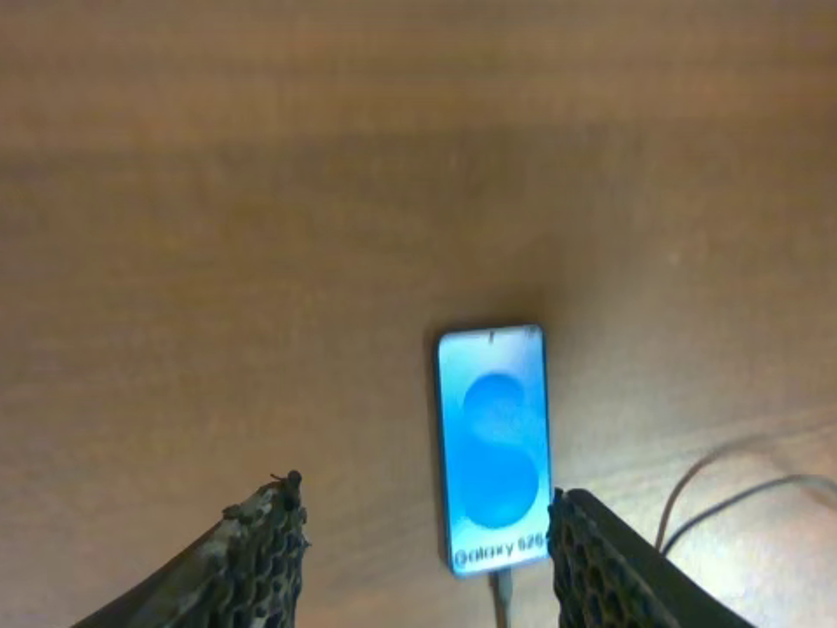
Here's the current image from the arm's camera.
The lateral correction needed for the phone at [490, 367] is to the right.
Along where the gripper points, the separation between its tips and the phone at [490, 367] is 23.8 cm.
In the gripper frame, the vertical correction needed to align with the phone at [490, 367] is 11.6 cm down.
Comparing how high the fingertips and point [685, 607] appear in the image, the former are higher.
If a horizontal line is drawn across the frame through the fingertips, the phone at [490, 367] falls above it.
